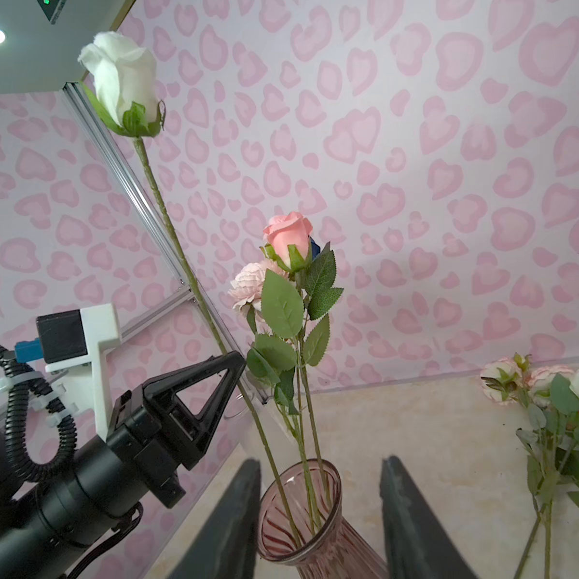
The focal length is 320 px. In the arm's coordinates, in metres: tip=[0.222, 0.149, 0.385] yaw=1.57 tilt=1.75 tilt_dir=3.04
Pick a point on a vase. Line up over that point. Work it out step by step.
Vase: pixel (335, 553)
Going straight down, the gripper lands: below the picture
Offset right in the picture: about -0.088 m
Offset up in the picture: about 0.149 m
Picture right, in the arm's axes = (cos(yaw), sin(yaw)) = (cos(1.57), sin(1.57)) = (0.001, 1.000)
Picture up, in the arm's axes = (-sin(yaw), cos(yaw)) = (-1.000, 0.001)
Move = offset right * picture right + offset up * picture up = -0.088 * (0.001, 1.000) + 0.149 * (-1.000, 0.001) = (-0.149, -0.088) m
New position = tip + move = (0.222, 0.149) + (-0.149, -0.088) = (0.073, 0.061) m
Distance to move = sqrt((-0.149)^2 + (-0.088)^2) = 0.173 m
Lined up already (within 0.02 m)? 0.173 >= 0.02, so no
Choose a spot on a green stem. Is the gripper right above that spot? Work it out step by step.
Green stem: pixel (534, 529)
Going straight down, the gripper lands: below the picture
Offset right in the picture: about 0.097 m
Offset up in the picture: about 0.219 m
Picture right, in the arm's axes = (cos(yaw), sin(yaw)) = (cos(1.57), sin(1.57)) = (0.001, 1.000)
Picture up, in the arm's axes = (-sin(yaw), cos(yaw)) = (-1.000, 0.001)
Move = offset right * picture right + offset up * picture up = 0.097 * (0.001, 1.000) + 0.219 * (-1.000, 0.001) = (-0.219, 0.097) m
New position = tip + move = (0.222, 0.149) + (-0.219, 0.097) = (0.003, 0.246) m
Distance to move = sqrt((-0.219)^2 + 0.097^2) = 0.240 m
Lined up (within 0.02 m)? 0.240 >= 0.02, so no
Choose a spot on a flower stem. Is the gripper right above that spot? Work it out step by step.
Flower stem: pixel (296, 535)
Going straight down, the gripper lands: below the picture
Offset right in the picture: about -0.129 m
Offset up in the picture: about 0.179 m
Picture right, in the arm's axes = (cos(yaw), sin(yaw)) = (cos(1.57), sin(1.57)) = (0.001, 1.000)
Picture up, in the arm's axes = (-sin(yaw), cos(yaw)) = (-1.000, 0.001)
Move = offset right * picture right + offset up * picture up = -0.129 * (0.001, 1.000) + 0.179 * (-1.000, 0.001) = (-0.179, -0.129) m
New position = tip + move = (0.222, 0.149) + (-0.179, -0.129) = (0.043, 0.020) m
Distance to move = sqrt((-0.179)^2 + (-0.129)^2) = 0.221 m
Lined up (within 0.02 m)? 0.221 >= 0.02, so no
